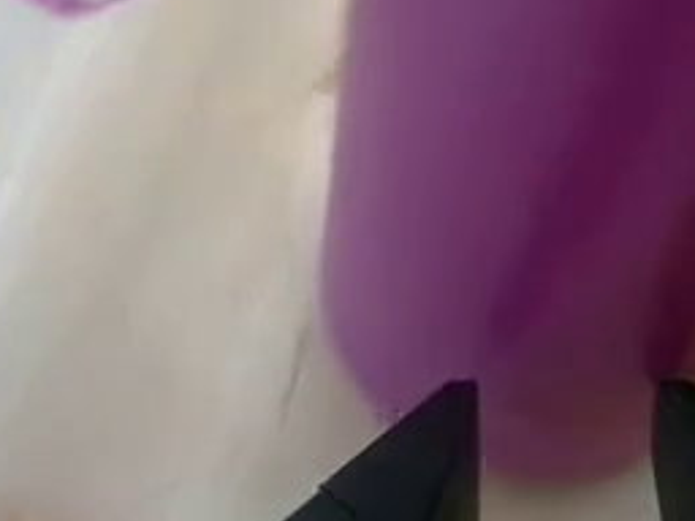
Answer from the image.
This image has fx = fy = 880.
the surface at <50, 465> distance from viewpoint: 14 centimeters
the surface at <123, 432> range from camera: 15 centimeters
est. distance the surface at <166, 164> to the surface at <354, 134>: 7 centimeters
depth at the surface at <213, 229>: 17 centimeters
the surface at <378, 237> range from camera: 11 centimeters
